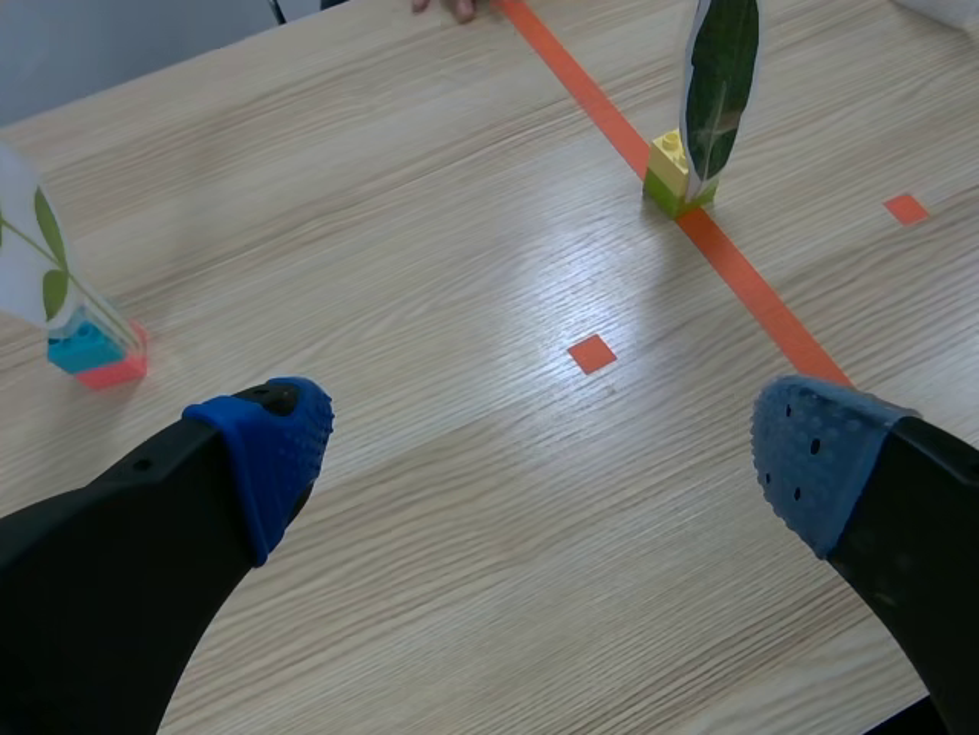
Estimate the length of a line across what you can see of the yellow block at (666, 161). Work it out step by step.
Actual span ≈ 3.4 cm
Edge pixels: (660, 137), (675, 195)
Span in the image = √((675 - 660)² + (195 - 137)²) = 60 px
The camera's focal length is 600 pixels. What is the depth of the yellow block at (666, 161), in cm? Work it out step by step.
Distance = focal length × actual span / span in the image = 600 × 3.4 / 60 = 34.0 cm
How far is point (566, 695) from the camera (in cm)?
26.5
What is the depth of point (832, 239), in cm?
35.4
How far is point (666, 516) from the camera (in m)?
0.295
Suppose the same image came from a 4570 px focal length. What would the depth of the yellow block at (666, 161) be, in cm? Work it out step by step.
Distance = focal length × actual span / span in the image = 4570 × 3.4 / 60 = 259.0 cm
